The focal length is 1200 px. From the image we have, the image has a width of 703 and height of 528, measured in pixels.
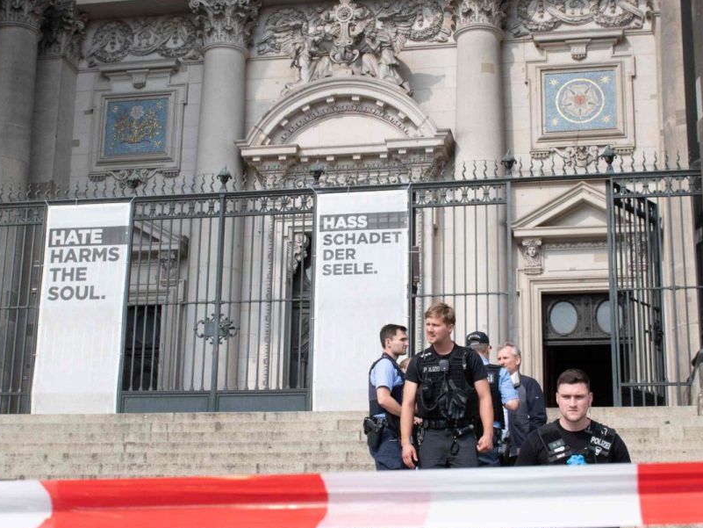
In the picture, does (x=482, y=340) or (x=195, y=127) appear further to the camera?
(x=195, y=127)

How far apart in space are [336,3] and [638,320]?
9913 mm

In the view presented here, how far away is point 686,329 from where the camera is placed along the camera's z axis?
15.1 metres

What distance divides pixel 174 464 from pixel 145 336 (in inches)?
138

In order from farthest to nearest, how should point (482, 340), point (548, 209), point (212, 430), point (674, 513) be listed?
point (548, 209), point (212, 430), point (482, 340), point (674, 513)

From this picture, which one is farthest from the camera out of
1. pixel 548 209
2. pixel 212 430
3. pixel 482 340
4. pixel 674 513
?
pixel 548 209

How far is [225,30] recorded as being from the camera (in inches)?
856

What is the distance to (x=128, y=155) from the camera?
2210 cm

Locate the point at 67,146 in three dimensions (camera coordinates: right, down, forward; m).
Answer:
(-5.27, -2.18, 22.37)

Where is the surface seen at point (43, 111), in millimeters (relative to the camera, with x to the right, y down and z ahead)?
(-5641, -2795, 22122)

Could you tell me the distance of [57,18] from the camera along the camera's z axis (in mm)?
22359

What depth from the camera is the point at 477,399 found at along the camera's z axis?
6.72 meters

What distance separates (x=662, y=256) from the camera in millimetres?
16187

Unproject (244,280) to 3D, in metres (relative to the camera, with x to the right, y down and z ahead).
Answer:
(-1.74, 0.27, 19.55)

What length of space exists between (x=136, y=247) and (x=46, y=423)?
7.68 meters

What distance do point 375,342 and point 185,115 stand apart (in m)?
10.3

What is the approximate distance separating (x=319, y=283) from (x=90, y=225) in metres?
2.85

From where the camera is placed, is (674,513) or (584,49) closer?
(674,513)

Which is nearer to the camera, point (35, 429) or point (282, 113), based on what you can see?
point (35, 429)

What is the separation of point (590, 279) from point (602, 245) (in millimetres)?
615

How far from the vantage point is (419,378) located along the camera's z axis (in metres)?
6.73

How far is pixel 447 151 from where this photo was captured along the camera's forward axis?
66.5 feet

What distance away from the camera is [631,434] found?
1008cm
